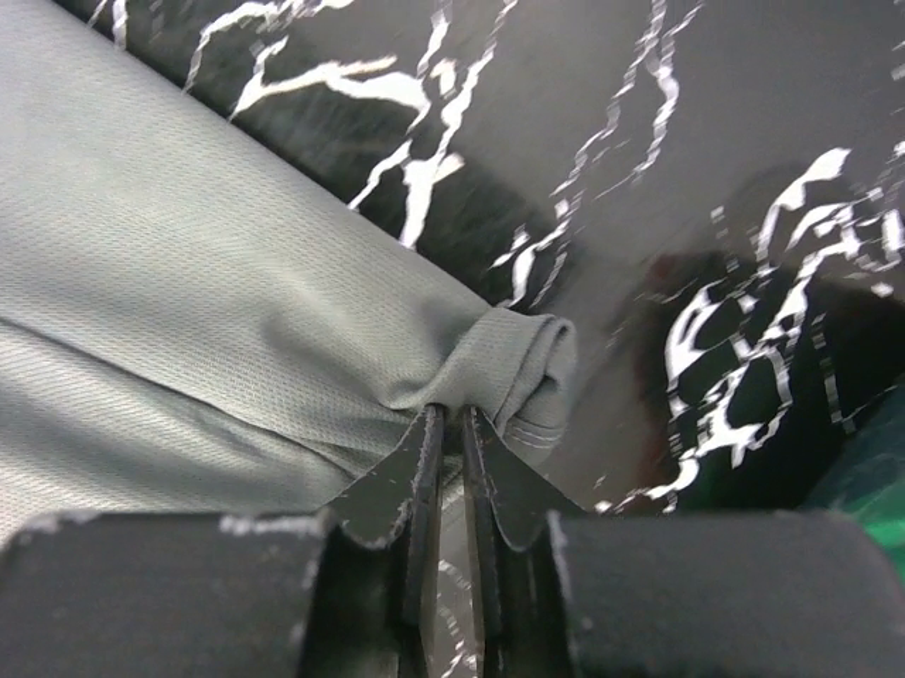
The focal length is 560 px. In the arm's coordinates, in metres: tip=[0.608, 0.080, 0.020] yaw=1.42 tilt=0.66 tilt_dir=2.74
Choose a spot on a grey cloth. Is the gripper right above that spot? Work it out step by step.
Grey cloth: pixel (221, 342)
Where the gripper would land: (451, 417)
Gap right in the image: about -0.057 m
Gap up in the image: about 0.023 m
Image right, in the arm's axes = (cos(yaw), sin(yaw)) = (cos(1.42), sin(1.42)) = (0.150, 0.989)
Image up, in the arm's axes = (-sin(yaw), cos(yaw)) = (-0.989, 0.150)
Move = gap right * image right + gap up * image up = -0.057 * (0.150, 0.989) + 0.023 * (-0.989, 0.150) = (-0.031, -0.053) m
Goal = tip + move = (0.608, 0.080) + (-0.031, -0.053) = (0.577, 0.027) m
Distance to move = sqrt((-0.031)^2 + (-0.053)^2) = 0.061 m
Lined up (within 0.02 m)? 0.061 >= 0.02, so no
